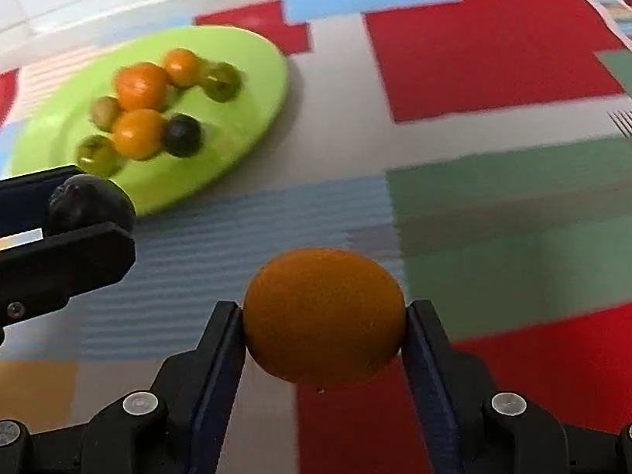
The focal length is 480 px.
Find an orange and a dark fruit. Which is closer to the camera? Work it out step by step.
Orange: at (322, 314), depth ≈ 10.2 cm
Dark fruit: at (81, 202), depth ≈ 12.4 cm
Compare the depths: 10.2 < 12.4
Closer to the camera: orange
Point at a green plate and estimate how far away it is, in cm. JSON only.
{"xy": [159, 181], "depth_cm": 27.6}
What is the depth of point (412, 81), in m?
0.323
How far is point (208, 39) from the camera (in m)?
0.376
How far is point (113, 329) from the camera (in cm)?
22.0
